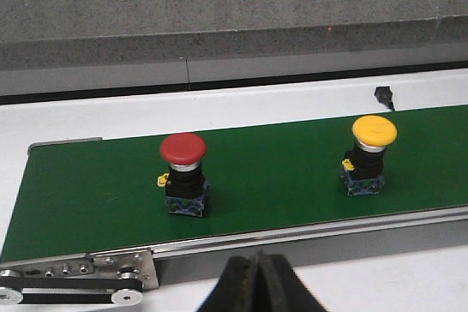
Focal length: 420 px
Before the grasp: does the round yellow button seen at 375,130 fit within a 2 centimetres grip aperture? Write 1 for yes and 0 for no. 0
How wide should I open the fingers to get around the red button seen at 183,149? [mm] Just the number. 37
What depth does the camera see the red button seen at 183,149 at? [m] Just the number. 0.347
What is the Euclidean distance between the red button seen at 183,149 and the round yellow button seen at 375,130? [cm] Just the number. 16.4
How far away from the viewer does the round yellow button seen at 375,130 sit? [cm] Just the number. 36.4
